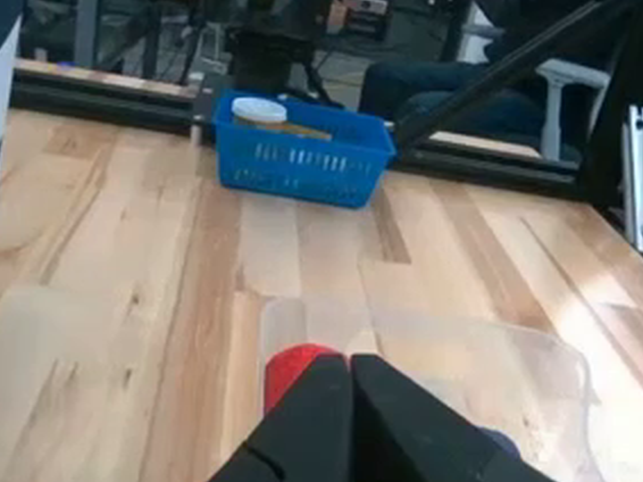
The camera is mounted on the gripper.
Answer this for the image: the spot at pixel 410,346 closer to the camera than the spot at pixel 316,246?
yep
Okay, how far behind the spot at pixel 130,278 does the spot at pixel 103,10 sit? Tell me briefly.
Something like 165.7 centimeters.
At what distance from the camera does the spot at pixel 23,107 appear? Tell me briefly.
About 71.3 centimeters from the camera.
depth of the spot at pixel 139,378
Tell me briefly.
36.9 centimeters, roughly.
what depth is the spot at pixel 98,360 at
Answer in a sentence.
Its depth is about 37.6 centimeters.
